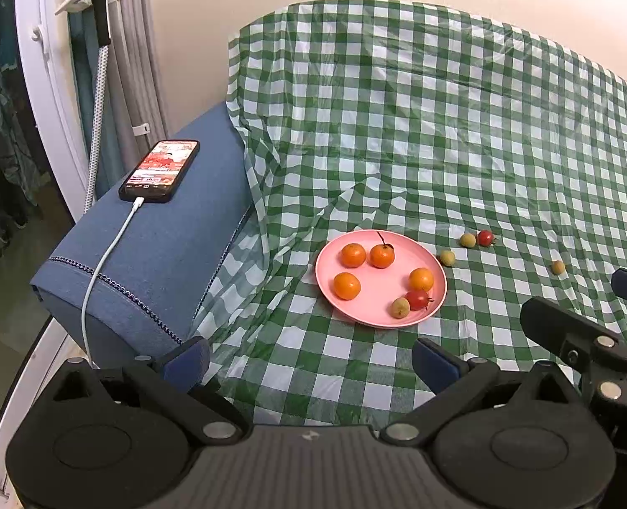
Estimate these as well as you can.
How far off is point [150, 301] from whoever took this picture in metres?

approximately 0.278 m

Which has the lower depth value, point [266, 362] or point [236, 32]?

point [266, 362]

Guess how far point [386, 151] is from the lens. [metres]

approximately 0.673 m

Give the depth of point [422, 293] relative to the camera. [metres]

approximately 0.415 m

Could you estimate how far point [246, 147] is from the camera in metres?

approximately 0.520 m

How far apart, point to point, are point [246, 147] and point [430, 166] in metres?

approximately 0.412 m

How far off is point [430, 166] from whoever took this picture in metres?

approximately 0.662 m

